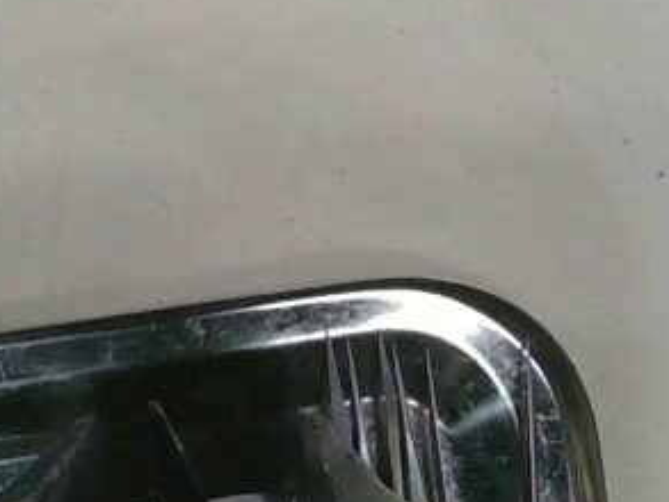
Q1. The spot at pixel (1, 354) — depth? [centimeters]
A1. 14.1

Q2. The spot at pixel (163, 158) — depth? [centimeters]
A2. 15.1

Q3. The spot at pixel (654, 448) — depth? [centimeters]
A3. 16.9

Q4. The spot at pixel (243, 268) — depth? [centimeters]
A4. 15.3

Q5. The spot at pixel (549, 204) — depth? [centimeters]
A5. 16.6

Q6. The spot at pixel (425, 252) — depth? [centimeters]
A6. 16.0

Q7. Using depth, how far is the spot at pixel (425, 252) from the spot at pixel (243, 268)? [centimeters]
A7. 3.3

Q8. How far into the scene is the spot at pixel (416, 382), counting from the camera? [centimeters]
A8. 15.3

